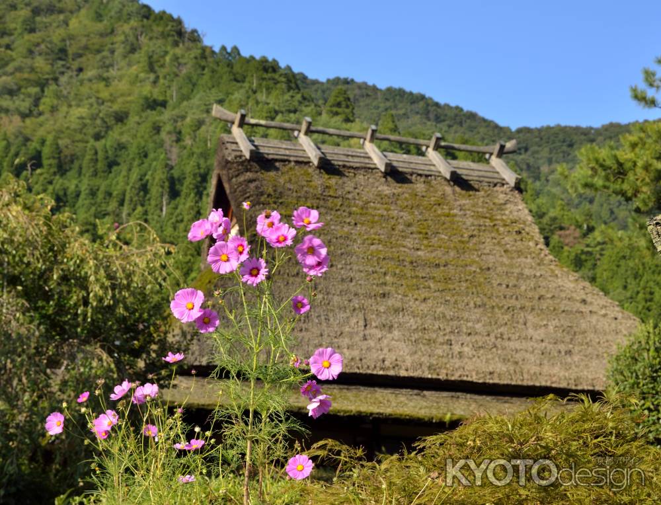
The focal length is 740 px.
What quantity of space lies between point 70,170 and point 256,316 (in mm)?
47459

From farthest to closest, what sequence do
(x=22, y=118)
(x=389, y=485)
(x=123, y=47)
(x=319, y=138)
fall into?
(x=123, y=47) > (x=22, y=118) > (x=319, y=138) > (x=389, y=485)

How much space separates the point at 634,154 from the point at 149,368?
665cm

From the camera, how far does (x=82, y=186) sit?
146 feet

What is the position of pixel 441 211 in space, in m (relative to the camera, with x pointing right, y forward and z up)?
(1.54, 10.29, 0.57)

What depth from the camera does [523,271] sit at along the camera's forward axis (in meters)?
9.55

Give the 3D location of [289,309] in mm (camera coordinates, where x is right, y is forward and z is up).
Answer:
(-379, 6793, -525)

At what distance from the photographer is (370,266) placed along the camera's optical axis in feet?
29.0

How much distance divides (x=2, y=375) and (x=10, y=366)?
0.30 ft

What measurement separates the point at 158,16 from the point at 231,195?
214 feet

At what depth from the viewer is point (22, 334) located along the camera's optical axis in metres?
5.91

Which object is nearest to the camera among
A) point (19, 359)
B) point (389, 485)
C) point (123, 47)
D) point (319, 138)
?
point (389, 485)

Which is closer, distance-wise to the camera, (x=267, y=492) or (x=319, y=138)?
(x=267, y=492)

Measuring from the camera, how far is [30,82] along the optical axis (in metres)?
61.3

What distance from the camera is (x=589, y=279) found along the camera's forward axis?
111 ft

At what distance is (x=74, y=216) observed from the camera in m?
7.17

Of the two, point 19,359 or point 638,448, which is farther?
point 19,359

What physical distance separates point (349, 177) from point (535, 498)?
295 inches

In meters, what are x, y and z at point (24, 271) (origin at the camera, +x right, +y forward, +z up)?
(-2.60, 6.29, -0.16)

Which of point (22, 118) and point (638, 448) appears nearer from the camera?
point (638, 448)

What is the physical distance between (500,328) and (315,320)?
88.2 inches

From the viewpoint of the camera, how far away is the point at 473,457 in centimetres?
327

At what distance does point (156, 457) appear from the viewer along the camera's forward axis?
3.51 metres
